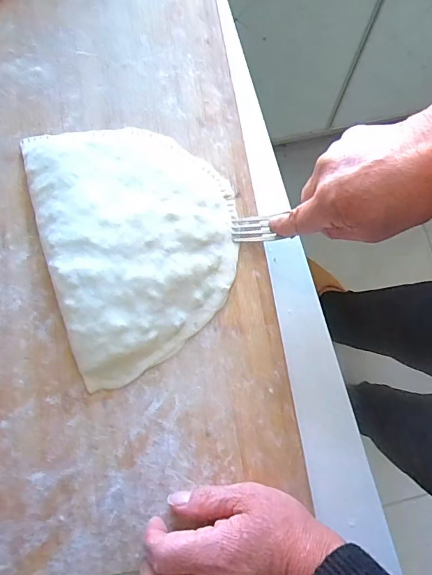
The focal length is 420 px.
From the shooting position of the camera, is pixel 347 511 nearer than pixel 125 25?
Yes

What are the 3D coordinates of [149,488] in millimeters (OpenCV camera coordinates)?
(-51, 154, 326)

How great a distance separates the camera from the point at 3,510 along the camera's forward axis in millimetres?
322

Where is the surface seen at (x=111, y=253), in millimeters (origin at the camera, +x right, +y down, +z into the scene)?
(-84, -28, 343)

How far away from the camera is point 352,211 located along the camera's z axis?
278 millimetres

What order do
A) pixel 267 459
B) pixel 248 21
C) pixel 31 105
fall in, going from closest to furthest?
pixel 267 459
pixel 31 105
pixel 248 21

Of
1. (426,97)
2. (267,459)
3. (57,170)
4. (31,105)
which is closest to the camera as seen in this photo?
(267,459)

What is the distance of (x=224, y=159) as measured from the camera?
0.387 metres

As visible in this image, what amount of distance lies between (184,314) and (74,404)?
0.113 m

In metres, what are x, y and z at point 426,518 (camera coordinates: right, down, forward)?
(0.474, 0.523, 0.958)

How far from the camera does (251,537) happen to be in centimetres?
27.7

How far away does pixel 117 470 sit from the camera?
1.077 ft

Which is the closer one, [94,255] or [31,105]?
[94,255]

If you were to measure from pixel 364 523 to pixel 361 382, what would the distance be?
730 millimetres

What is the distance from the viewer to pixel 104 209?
1.157 ft

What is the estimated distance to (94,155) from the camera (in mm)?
372

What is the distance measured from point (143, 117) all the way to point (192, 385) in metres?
0.248

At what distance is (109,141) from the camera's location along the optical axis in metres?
0.383

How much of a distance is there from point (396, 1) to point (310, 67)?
195 millimetres

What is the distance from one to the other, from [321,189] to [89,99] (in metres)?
0.252

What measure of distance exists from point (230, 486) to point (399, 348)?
50.2 cm

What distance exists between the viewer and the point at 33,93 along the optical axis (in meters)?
0.406

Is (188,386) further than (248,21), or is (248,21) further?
(248,21)
